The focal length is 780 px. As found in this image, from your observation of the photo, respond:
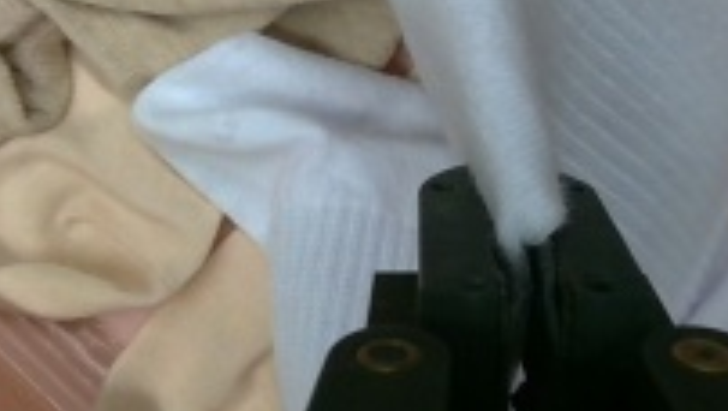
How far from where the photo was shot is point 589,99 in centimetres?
12.7

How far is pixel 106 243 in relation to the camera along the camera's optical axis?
19.2cm

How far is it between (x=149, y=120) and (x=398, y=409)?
12.1cm

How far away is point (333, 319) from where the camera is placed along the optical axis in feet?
0.478

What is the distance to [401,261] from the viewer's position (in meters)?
0.152

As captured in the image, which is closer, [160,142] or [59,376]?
[160,142]

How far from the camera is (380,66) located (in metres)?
0.176

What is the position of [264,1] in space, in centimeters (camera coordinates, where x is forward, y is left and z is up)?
(16.2, 2.0, 4.2)

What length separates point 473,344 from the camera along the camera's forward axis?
8.0cm

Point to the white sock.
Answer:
(571, 5)

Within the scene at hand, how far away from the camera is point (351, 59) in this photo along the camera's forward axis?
17.4 centimetres

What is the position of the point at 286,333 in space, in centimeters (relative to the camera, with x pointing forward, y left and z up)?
(15.3, 1.4, -2.5)

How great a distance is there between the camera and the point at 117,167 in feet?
0.617

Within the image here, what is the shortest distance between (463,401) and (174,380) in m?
0.120

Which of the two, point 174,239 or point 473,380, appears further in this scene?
point 174,239

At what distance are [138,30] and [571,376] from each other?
0.430 feet

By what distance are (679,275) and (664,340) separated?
0.239 feet

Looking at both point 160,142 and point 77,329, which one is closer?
point 160,142
